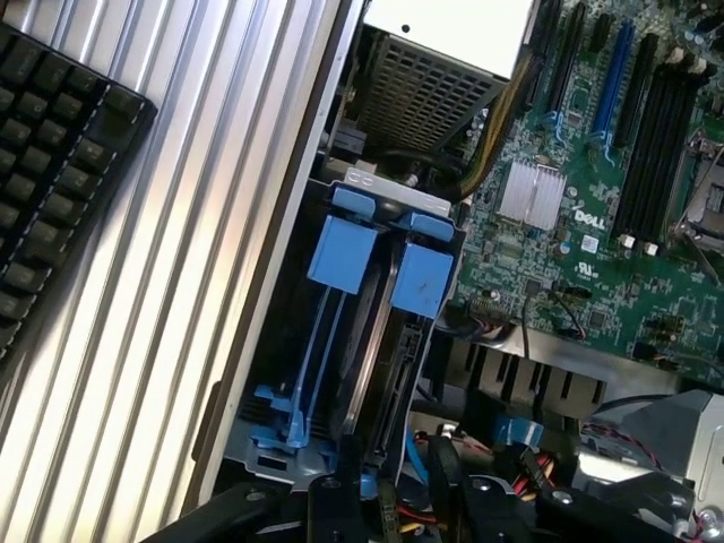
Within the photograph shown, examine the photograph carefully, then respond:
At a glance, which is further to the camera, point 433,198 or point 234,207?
point 234,207

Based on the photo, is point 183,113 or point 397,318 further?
point 183,113

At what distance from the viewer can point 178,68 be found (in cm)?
31.5

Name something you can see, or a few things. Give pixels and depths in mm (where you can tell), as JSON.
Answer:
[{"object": "thin blue wire", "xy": [414, 453]}, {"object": "disk", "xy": [379, 339], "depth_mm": 180}, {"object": "black keyboard", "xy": [51, 170], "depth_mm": 270}]

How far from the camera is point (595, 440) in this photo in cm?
27.1

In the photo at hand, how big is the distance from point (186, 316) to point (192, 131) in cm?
13.2

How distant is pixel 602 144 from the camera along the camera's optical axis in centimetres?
32.4

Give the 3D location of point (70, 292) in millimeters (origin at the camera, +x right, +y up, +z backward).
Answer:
(-200, -11, -303)

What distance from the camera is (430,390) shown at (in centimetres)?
23.7

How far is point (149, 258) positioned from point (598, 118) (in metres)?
0.343

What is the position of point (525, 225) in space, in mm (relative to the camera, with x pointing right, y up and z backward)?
(120, 37, -324)

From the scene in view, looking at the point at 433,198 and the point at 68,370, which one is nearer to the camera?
the point at 433,198

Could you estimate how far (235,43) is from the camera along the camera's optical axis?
322 mm

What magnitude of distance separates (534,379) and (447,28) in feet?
0.605

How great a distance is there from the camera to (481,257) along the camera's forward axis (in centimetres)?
32.2

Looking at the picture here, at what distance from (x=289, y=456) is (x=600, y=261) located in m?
0.272

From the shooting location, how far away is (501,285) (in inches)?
12.75

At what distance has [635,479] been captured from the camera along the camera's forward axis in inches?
8.58
